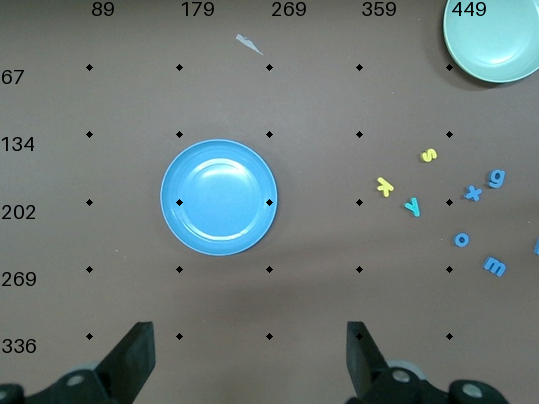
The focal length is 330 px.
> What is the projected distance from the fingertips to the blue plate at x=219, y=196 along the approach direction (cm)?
Around 40.9 centimetres to go.
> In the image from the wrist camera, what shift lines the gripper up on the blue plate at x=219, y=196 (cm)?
8.2 centimetres to the left and 4.2 centimetres up should do it.
